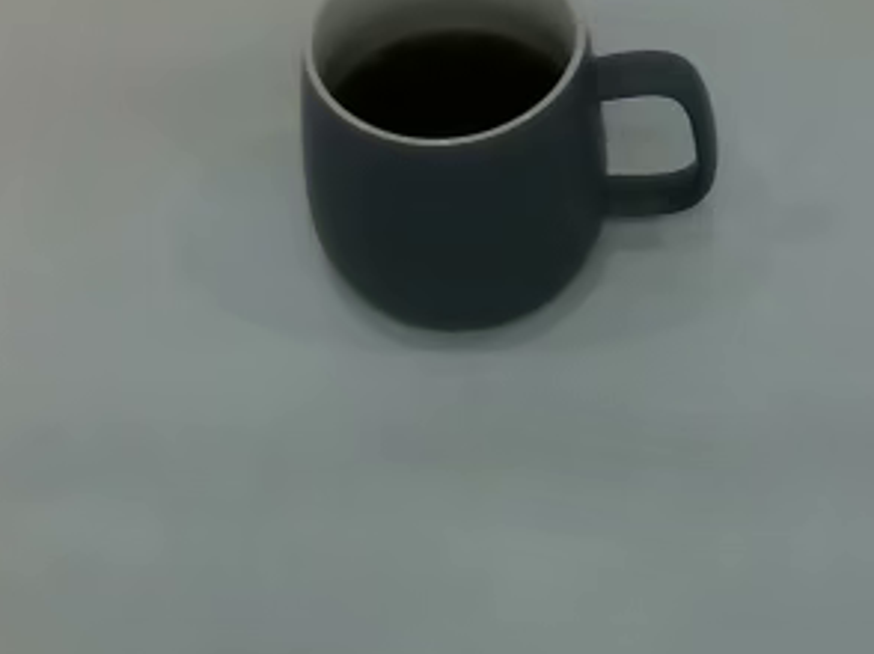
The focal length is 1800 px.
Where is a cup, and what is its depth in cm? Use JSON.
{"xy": [444, 206], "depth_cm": 52.2}
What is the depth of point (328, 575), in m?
0.539
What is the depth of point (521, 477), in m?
0.556
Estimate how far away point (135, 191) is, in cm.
61.2
